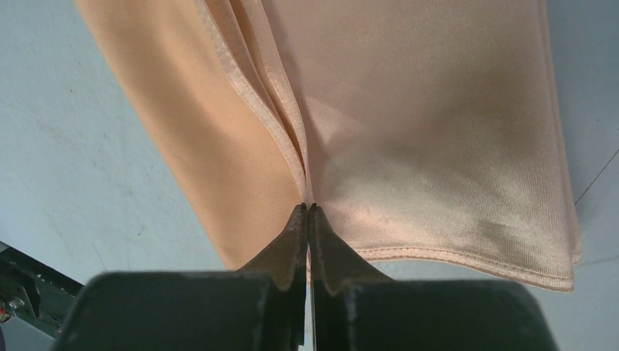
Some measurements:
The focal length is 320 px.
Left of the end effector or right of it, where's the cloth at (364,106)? Right
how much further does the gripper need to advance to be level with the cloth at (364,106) Approx. 2.1 centimetres
